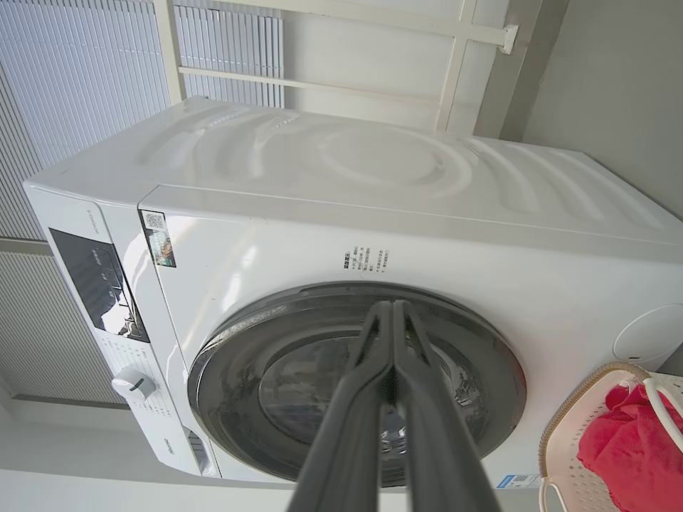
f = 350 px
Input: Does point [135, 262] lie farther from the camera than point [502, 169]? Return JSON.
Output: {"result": false}
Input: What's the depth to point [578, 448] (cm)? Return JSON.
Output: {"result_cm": 45.7}
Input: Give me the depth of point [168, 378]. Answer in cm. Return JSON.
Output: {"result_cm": 50.2}
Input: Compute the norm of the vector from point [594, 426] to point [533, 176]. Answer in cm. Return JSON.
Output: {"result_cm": 38.2}
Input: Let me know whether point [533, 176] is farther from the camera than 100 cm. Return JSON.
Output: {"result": false}
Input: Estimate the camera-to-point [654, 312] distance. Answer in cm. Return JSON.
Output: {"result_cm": 38.2}
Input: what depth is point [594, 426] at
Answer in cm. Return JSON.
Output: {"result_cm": 44.4}
